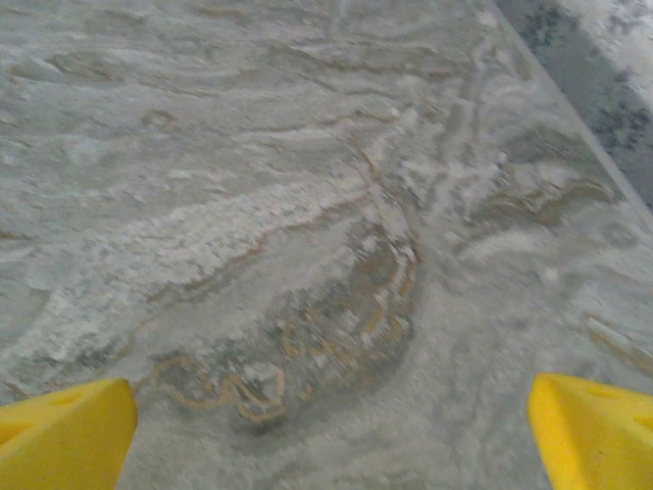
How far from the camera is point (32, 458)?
2.53 inches

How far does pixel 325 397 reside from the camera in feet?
0.480

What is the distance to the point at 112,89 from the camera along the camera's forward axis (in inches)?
7.85

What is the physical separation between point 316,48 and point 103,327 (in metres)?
0.189

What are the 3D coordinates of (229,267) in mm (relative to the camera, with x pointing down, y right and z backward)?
(9, -41, -164)

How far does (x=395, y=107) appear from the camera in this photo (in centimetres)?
22.2

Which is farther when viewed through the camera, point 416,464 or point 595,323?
point 595,323

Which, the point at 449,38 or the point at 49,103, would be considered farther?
the point at 449,38

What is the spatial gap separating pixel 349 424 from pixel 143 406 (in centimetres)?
7.2

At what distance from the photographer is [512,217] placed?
19.8 centimetres

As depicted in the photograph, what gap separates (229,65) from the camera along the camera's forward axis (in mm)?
219

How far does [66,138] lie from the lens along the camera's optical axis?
0.597ft

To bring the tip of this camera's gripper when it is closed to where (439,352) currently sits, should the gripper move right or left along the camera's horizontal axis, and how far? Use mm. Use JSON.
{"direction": "right", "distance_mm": 44}

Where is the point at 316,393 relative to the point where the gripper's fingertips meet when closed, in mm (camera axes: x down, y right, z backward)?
(19, -5, -53)

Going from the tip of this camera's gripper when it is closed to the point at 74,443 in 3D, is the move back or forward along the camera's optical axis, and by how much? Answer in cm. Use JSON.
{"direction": "back", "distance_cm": 1.9}

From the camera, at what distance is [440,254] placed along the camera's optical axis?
18.2 cm

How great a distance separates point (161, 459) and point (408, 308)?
10.6 cm

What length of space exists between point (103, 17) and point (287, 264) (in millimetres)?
183

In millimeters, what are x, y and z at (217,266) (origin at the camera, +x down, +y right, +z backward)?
(9, -45, -163)

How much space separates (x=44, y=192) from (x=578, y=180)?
0.263 metres

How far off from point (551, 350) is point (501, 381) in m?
0.029

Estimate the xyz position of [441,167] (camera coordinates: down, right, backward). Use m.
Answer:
(-0.040, 0.059, -0.206)

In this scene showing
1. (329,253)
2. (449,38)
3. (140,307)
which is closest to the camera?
(140,307)

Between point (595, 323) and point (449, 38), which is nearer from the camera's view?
point (595, 323)

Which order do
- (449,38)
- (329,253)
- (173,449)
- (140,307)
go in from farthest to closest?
(449,38) → (329,253) → (140,307) → (173,449)

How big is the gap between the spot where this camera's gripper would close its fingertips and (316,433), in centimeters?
5.6

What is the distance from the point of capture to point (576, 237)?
0.198 m
